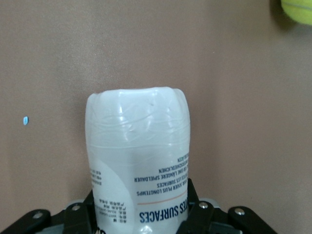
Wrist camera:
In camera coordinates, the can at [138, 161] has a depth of 4.1 inches.
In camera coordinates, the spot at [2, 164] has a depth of 6.3 inches.
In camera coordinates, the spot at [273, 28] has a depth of 7.2 inches.
